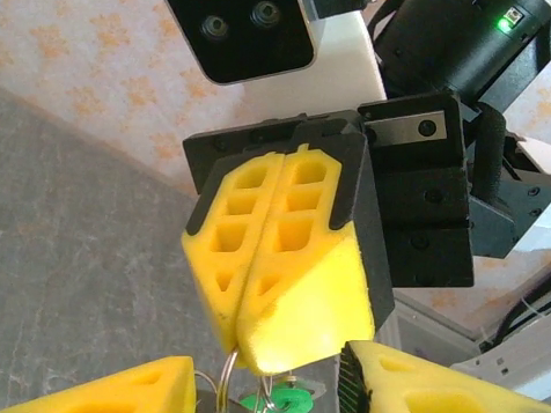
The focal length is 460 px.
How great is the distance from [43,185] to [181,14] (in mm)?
514

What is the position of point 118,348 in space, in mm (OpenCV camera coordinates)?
(-167, 152, 482)

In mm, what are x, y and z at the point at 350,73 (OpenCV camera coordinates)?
(27, -49, 166)

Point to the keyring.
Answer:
[222, 407]

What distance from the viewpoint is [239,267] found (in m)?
0.111

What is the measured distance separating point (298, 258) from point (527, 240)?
22.5 cm

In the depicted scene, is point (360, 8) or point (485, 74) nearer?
point (360, 8)

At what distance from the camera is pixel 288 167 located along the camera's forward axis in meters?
0.136

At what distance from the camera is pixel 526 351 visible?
18.25 inches

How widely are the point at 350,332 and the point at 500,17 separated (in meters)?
0.157

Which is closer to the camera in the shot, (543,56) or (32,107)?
(543,56)

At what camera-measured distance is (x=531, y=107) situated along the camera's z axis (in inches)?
25.40

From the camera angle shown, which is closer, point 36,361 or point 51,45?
point 36,361

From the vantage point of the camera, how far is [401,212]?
16.5 centimetres

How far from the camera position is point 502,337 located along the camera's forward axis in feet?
2.730

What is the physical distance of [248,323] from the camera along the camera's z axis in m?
0.100

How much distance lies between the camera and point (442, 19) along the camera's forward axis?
7.83 inches

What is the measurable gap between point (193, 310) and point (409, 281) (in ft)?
1.447
